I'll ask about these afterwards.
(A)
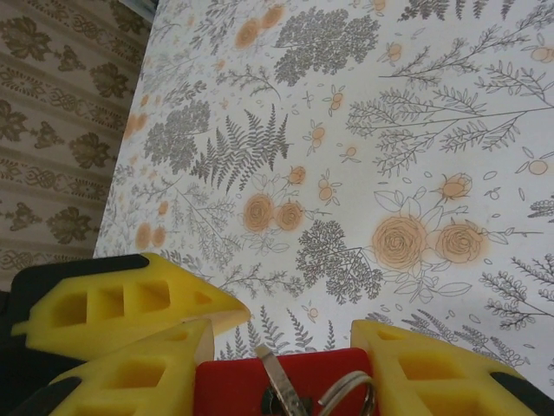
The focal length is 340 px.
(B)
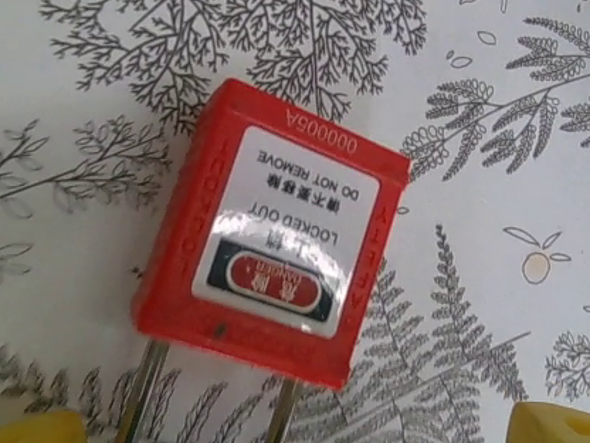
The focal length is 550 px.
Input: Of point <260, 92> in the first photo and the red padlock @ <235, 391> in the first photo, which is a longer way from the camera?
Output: point <260, 92> in the first photo
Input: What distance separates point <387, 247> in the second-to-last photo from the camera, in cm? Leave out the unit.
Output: 25.5
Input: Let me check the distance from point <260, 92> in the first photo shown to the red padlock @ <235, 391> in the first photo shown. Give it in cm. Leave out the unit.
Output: 35.8
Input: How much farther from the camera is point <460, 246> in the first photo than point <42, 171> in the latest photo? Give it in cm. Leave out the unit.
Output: 12.3
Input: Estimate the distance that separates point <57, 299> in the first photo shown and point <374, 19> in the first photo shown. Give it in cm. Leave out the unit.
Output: 32.7
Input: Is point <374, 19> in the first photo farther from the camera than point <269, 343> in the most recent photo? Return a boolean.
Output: True
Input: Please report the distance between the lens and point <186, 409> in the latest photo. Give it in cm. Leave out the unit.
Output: 10.7
